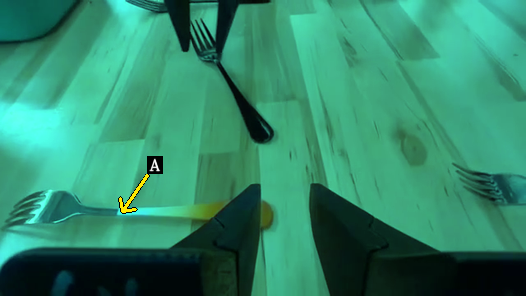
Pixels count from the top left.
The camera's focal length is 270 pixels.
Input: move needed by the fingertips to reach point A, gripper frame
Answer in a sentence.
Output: Seen from the gripper's frame, the fingertips reach point A by moving 10.1 cm to the left, 3.9 cm down and 4.9 cm forward.
